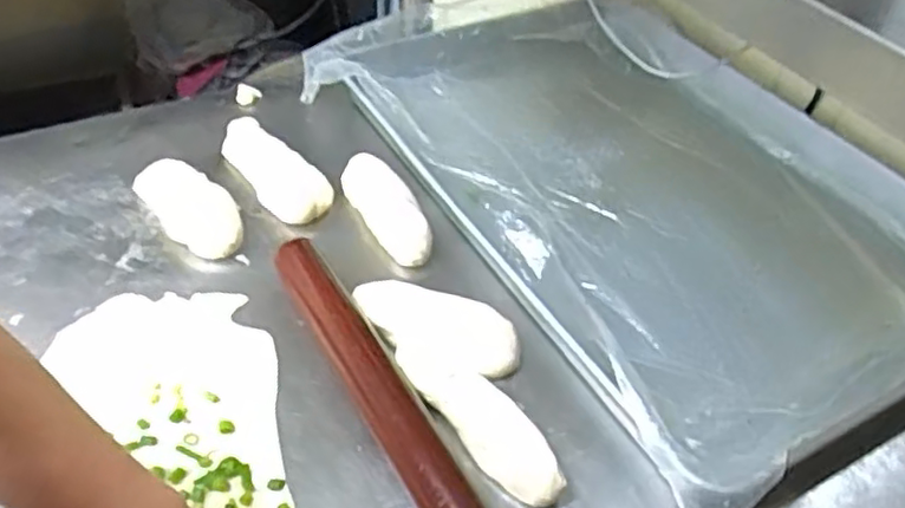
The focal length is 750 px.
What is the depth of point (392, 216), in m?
0.668
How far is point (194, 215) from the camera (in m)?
0.668
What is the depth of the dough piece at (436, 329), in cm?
59.8
